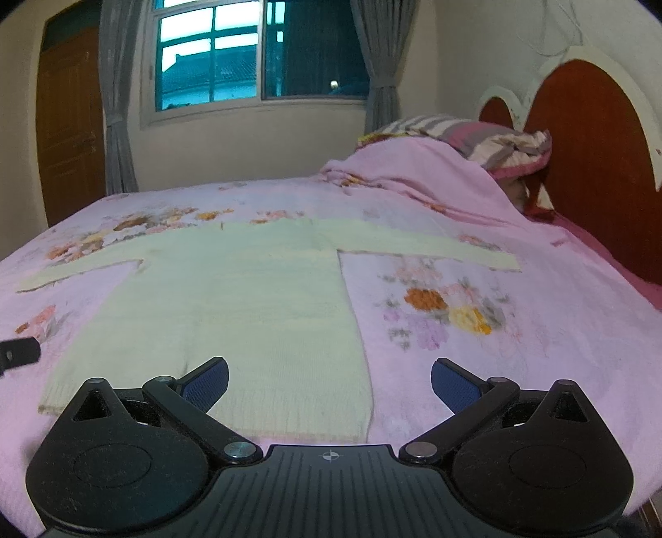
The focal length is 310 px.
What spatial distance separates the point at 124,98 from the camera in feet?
4.96

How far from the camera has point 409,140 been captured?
84.8cm

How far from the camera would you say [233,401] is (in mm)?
256

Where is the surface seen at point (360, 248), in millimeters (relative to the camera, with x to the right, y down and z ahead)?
(53, -69, 564)

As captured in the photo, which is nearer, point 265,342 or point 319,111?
point 265,342

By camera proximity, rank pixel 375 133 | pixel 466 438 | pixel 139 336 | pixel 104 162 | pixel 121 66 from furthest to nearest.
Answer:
pixel 104 162 → pixel 121 66 → pixel 375 133 → pixel 139 336 → pixel 466 438

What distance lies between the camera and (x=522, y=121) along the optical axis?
2.941ft

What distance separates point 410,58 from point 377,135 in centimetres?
113.5

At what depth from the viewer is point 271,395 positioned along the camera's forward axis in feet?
0.87

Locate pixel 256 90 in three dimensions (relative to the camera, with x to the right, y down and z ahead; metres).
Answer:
(-0.502, -1.319, 1.746)

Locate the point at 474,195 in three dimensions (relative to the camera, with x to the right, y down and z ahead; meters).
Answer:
(0.396, -0.250, 0.766)

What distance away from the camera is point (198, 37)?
4.999 feet

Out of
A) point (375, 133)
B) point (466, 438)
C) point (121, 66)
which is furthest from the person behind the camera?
point (121, 66)

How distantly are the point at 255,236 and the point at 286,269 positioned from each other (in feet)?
0.60

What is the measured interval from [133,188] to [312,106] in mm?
1370

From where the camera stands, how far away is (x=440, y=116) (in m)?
0.97

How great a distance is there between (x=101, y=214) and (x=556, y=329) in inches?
53.77

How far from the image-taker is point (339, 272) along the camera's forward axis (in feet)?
1.58

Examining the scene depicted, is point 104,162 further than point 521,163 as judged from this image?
Yes

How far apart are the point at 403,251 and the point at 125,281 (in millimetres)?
504

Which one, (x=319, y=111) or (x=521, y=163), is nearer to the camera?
(x=521, y=163)

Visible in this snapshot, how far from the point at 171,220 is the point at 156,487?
860mm

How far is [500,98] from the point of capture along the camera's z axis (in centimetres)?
100.7
